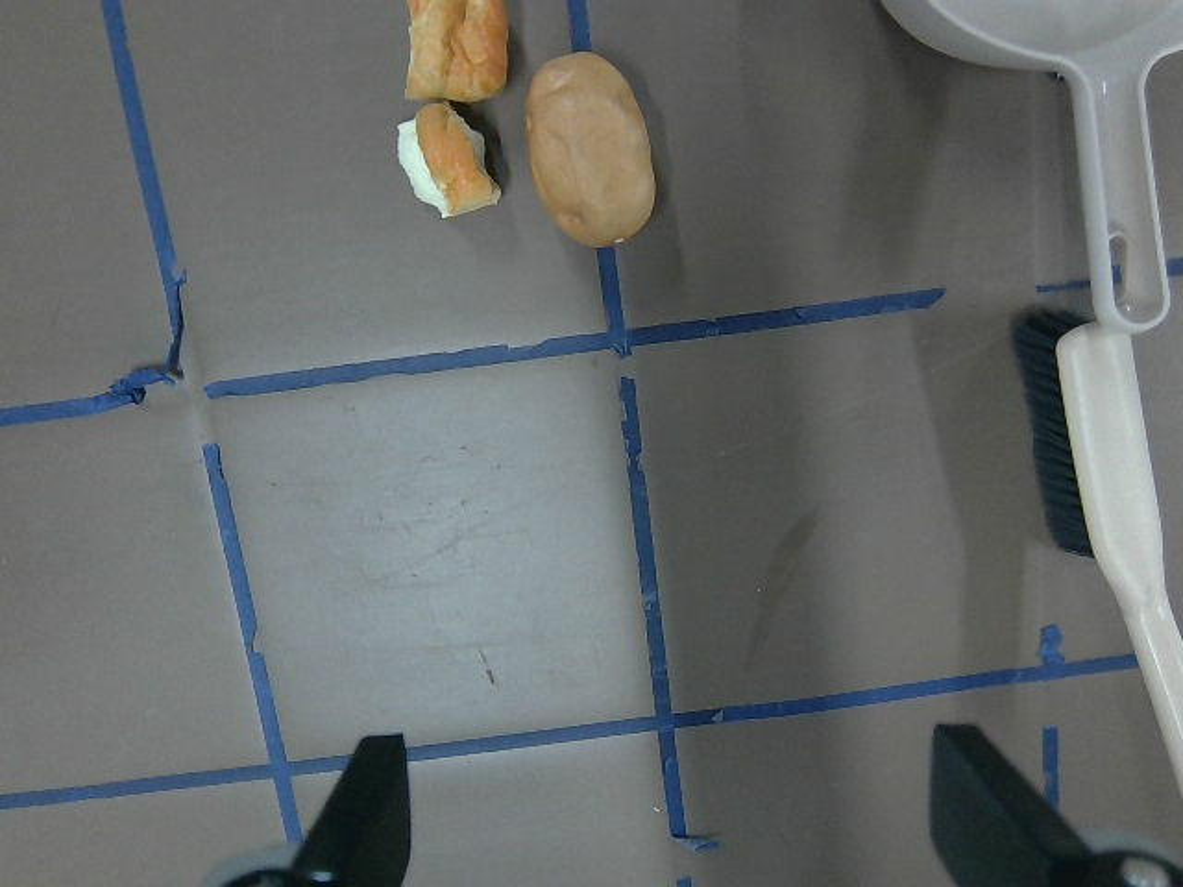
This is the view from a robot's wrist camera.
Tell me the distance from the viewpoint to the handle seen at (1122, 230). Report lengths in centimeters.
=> Approx. 40.1 cm
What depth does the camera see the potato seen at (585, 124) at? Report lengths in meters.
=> Approx. 0.402 m
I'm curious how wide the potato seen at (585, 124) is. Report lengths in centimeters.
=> Approx. 5.7 cm
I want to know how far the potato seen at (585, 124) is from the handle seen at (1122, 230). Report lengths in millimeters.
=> Approx. 257 mm
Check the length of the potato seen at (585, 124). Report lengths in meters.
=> Approx. 0.092 m
